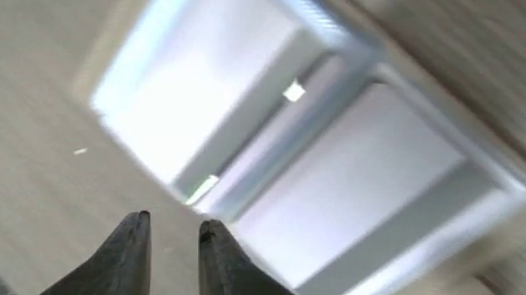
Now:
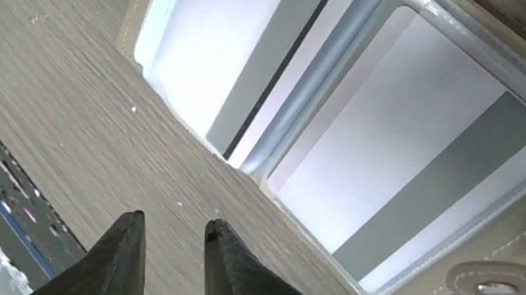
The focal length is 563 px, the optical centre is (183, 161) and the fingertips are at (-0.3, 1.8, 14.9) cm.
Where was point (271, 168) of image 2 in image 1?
[237, 214]
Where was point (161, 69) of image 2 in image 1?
[125, 117]
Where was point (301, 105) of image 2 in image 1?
[273, 160]
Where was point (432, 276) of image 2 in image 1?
out of view
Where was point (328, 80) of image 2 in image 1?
[302, 140]
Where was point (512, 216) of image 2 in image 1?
[456, 255]
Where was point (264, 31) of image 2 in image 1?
[246, 93]
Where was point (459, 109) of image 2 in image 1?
[419, 170]
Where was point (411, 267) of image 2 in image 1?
out of view
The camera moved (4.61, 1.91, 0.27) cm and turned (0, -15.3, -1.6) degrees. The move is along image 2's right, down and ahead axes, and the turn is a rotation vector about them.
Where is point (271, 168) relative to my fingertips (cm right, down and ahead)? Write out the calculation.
Same point in image 1: (237, 214)
Lens distortion: small
Corrected for the turn = (237, 214) rotated by (0, 15.3, 1.6) degrees = (395, 221)
Disparity in x = 395 - 271 = 124 px
Pixels from centre = 395 - 183 = 212 px
Depth = (focal length * move right - pixels from centre * move ahead) / disparity = (563 * 4.61 - 212 * 0.27) / 124 = (2595.43 - 57.24) / 124 = 2538.19 / 124 = 20.5 cm
Right of the camera = (x - centre x) * depth / focal length = (271 - 183) * 20.5 / 563 = 3.2 cm
Down from the camera = (y - centre y) * depth / focal length = (168 - 161) * 20.5 / 563 = 0.3 cm
Offset = (right, down, depth) - fingertips = (3.2, 0.3, 20.5) - (-0.3, 1.8, 14.9) = (3.5, -1.5, 5.6) cm
Is that point where the fingertips would close? no
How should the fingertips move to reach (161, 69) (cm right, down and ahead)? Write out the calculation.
Same point in image 1: (125, 117)
Lens distortion: small
Corrected for the turn = (125, 117) rotated by (0, 15.3, 1.6) degrees = (278, 117)
Disparity in x = 278 - 161 = 117 px
Pixels from centre = 278 - 183 = 95 px
Depth = (focal length * move right - pixels from centre * move ahead) / disparity = (563 * 4.61 - 95 * 0.27) / 117 = (2595.43 - 25.65) / 117 = 2569.78 / 117 = 22.0 cm
Right of the camera = (x - centre x) * depth / focal length = (161 - 183) * 22.0 / 563 = -0.9 cm
Down from the camera = (y - centre y) * depth / focal length = (69 - 161) * 22.0 / 563 = -3.6 cm
Offset = (right, down, depth) - fingertips = (-0.9, -3.6, 22.0) - (-0.3, 1.8, 14.9) = (-0.6, -5.4, 7.1) cm
Is that point where the fingertips would close? no
